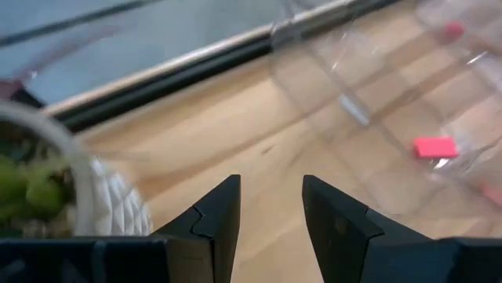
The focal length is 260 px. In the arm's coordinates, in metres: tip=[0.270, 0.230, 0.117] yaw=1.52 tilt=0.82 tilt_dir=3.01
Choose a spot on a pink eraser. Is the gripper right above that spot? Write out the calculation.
Pink eraser: pixel (433, 148)
Where the gripper would land: (252, 230)
Offset right in the picture ≈ 0.194 m
Offset up in the picture ≈ 0.086 m
Picture right, in the arm's axes = (cos(yaw), sin(yaw)) = (cos(1.52), sin(1.52)) = (0.051, 0.999)
Picture up, in the arm's axes = (-sin(yaw), cos(yaw)) = (-0.999, 0.051)
Move = offset right × picture right + offset up × picture up = 0.194 × (0.051, 0.999) + 0.086 × (-0.999, 0.051) = (-0.076, 0.198) m
Goal = tip + move = (0.270, 0.230) + (-0.076, 0.198) = (0.194, 0.428) m
Length of the move = √((-0.076)² + 0.198²) = 0.212 m
Lined up (within 0.02 m)? 0.212 ≥ 0.02, so no
